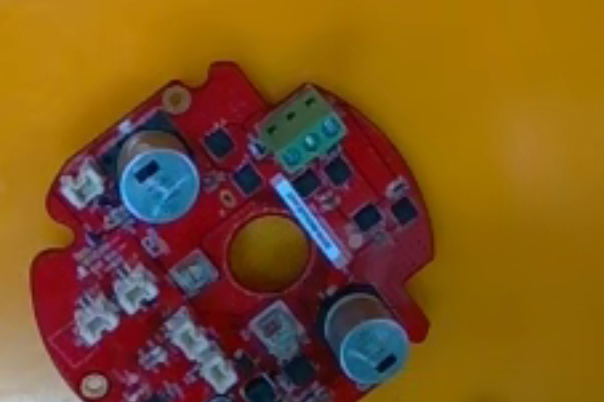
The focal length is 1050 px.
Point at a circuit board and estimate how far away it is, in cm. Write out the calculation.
Location: (166, 334)
Endpoints: (86, 399), (376, 131)
Apparent size = √((376 - 86)² + (399 - 131)²) = 395 px
Actual size ≈ 9.0 cm
Distance = focal length · actual size / apparent size = 1050 · 9.0 / 395 = 23.9 cm
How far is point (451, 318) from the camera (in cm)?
25.6
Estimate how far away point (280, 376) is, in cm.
24.7
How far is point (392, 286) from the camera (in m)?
0.247
